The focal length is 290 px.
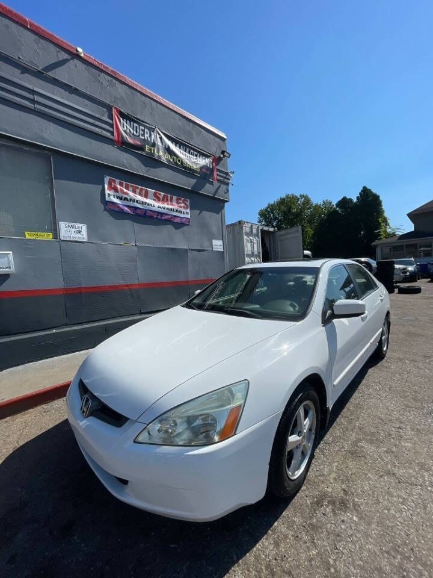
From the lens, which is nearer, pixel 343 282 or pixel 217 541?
pixel 217 541

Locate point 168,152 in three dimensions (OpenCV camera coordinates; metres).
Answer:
(-1.04, -2.96, 6.23)

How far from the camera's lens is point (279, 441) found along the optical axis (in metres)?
1.65

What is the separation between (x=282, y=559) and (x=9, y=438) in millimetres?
2574

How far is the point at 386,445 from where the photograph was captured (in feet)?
7.66

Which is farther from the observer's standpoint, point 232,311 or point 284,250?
point 284,250

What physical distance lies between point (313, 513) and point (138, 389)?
1307 millimetres

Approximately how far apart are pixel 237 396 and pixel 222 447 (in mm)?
258

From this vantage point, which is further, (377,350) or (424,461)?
(377,350)

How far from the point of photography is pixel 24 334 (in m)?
4.29

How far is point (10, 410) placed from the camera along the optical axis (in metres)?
3.08

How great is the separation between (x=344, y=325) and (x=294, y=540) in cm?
166

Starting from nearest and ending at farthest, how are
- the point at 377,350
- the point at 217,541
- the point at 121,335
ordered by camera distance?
the point at 217,541 → the point at 121,335 → the point at 377,350

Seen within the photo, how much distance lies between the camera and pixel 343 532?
1.61m

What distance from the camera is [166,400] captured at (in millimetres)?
1504

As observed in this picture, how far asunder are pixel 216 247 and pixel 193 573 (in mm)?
6558

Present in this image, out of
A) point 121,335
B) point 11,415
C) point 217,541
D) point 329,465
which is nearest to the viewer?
point 217,541

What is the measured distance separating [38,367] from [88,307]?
122 centimetres

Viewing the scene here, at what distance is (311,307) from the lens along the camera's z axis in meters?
2.37

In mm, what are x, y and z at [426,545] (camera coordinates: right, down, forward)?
(1117, 1360, 1523)

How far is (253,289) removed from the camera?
9.61 feet

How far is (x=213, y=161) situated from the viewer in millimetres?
7297

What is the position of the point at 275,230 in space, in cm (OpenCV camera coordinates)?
(208, -204, 1008)
